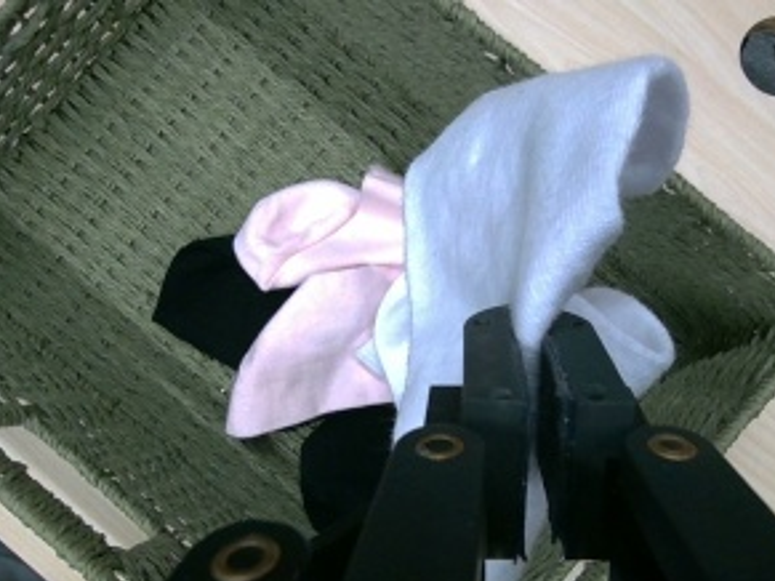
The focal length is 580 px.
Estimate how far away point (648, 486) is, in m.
0.065
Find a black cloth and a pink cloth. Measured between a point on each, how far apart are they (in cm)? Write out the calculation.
Black cloth: pixel (217, 310), depth ≈ 32.1 cm
Pink cloth: pixel (318, 241), depth ≈ 31.3 cm
Difference across the image ≈ 6.9 cm
Depth difference = 32.1 − 31.3 = 0.8 cm
Straight-line distance = √(difference across the image² + depth difference²) = √(6.9² + 0.8²) = 6.9 cm
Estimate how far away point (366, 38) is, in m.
0.312
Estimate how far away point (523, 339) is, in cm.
10.3
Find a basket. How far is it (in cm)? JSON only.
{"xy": [115, 118], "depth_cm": 33.7}
